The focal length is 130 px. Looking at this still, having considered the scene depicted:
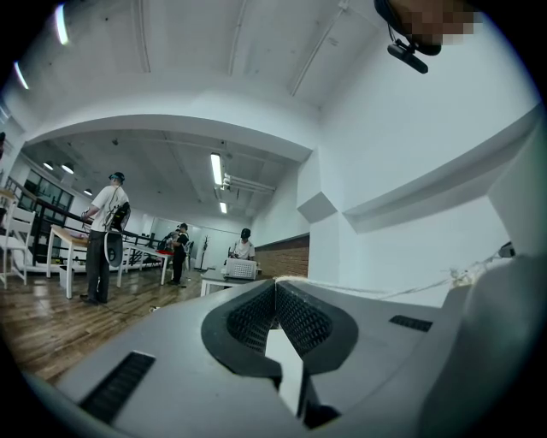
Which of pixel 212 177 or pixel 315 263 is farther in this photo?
pixel 212 177

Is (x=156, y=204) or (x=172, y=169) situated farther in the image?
(x=156, y=204)

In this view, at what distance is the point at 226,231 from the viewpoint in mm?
5837

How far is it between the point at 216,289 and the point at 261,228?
235.1 cm

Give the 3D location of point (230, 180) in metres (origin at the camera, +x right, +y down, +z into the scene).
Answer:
(-1.141, -0.940, 3.224)

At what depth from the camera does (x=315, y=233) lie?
122.6cm

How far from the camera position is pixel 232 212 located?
6065mm

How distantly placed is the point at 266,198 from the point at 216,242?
315.6cm

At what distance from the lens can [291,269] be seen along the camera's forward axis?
2045mm

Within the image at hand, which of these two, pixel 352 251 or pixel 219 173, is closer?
pixel 352 251

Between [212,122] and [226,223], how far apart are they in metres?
5.28

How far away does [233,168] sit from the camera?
3.62 m

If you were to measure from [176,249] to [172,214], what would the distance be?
3004 millimetres

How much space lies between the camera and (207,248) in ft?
17.85

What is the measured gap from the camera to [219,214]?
5.88 m

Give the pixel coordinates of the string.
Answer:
[405,291]

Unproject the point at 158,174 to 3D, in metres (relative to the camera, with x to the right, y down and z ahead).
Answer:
(-4.877, -1.736, 4.261)

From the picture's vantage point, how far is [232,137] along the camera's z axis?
3.896ft
